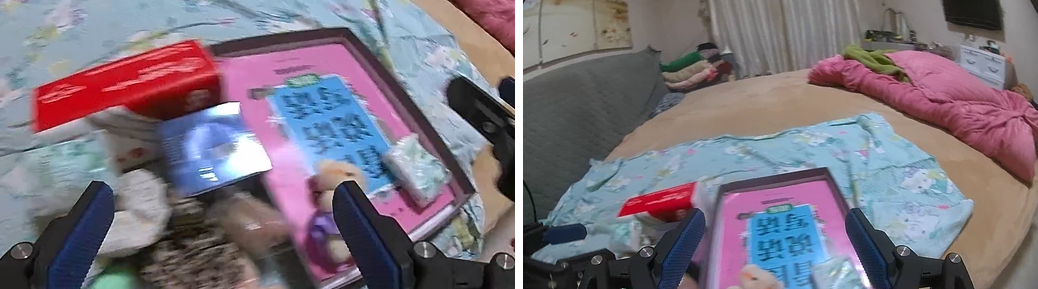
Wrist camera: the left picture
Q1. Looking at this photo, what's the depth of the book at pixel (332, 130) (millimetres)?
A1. 343mm.

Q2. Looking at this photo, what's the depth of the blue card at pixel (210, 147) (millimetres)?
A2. 251mm.

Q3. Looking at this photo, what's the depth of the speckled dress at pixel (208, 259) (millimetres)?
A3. 212mm.

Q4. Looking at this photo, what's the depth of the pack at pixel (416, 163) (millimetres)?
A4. 292mm.

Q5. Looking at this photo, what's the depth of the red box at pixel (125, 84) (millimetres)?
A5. 265mm.

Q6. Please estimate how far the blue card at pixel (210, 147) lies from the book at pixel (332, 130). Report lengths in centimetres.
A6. 16.1cm.

